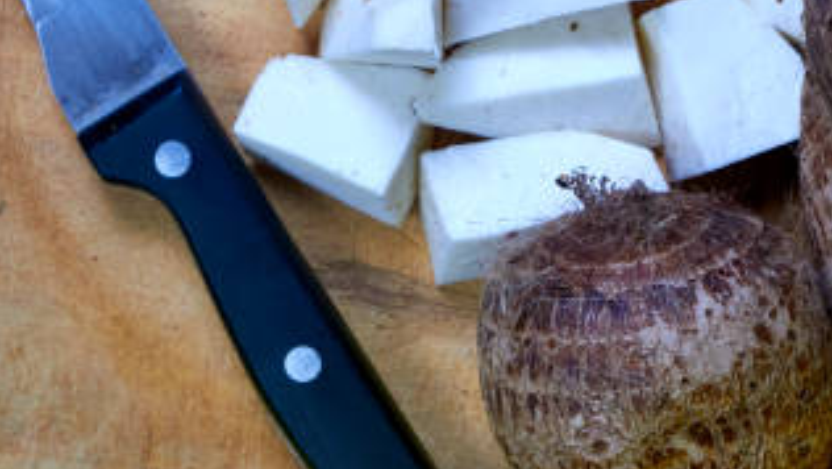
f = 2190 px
How far does the white taro cube at [512, 191] extend at its longest? Reply in plain English. The true length of the white taro cube at [512, 191], not its pixel size, is 3.9 cm.
How far into the scene is the white taro cube at [512, 191], counting from the camera? Reply in plain English. The estimated depth of the white taro cube at [512, 191] from the camera is 36.6 cm.
